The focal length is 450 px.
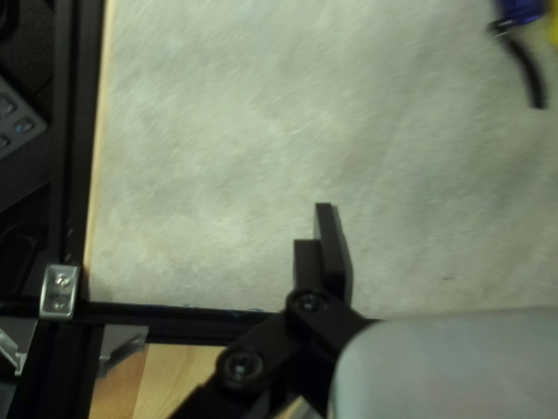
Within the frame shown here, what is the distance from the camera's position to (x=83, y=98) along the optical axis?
238 millimetres

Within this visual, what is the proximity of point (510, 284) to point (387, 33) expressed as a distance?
0.259 m

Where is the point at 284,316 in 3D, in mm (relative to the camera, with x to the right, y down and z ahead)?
(1, 26, 108)

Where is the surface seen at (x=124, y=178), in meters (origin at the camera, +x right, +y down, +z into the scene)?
(-0.091, -0.018, 0.265)

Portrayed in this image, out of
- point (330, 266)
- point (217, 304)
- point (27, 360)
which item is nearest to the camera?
point (330, 266)

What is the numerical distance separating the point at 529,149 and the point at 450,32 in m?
0.113

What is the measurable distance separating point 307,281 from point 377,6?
0.598ft

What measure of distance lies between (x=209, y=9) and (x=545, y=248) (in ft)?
1.074

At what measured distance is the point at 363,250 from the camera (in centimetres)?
33.6

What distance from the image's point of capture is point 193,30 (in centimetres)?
22.8

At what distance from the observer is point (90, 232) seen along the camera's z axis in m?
0.281

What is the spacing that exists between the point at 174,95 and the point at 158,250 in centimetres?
10.7

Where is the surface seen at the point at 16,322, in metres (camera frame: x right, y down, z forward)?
(-0.163, 0.070, 0.278)

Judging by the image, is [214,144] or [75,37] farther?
[214,144]

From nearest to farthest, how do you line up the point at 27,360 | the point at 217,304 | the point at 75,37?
the point at 75,37
the point at 27,360
the point at 217,304

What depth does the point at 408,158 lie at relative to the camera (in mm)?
299

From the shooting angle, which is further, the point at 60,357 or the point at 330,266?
the point at 60,357

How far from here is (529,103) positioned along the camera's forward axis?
0.294 m

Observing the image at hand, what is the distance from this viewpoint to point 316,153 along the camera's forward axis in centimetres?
28.2

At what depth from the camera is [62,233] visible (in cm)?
28.1

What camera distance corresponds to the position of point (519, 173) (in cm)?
32.6

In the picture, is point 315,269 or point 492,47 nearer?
point 315,269

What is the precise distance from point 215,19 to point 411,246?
216mm
